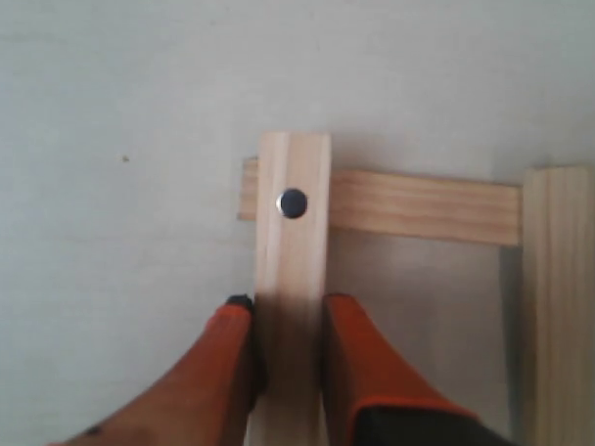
<question>If you measured straight from the point at 389,368 to the cross stick at 422,205 with a ruler, what would you get?
(A) 3.1 cm
(B) 32.8 cm
(C) 14.9 cm
(D) 6.8 cm</question>
<answer>(D)</answer>
<question>Kindly provide the distance between the point at 335,90 and the point at 333,158. Answer in cm.</question>
<answer>2.1 cm</answer>
<question>Could you figure out which of the dotted stick at 293,233 and the cross stick at 422,205 is farther away?
(A) the dotted stick
(B) the cross stick</question>
<answer>(B)</answer>
<question>Camera distance of the point at 18,384?
(A) 14.0 cm
(B) 25.7 cm</question>
<answer>(A)</answer>
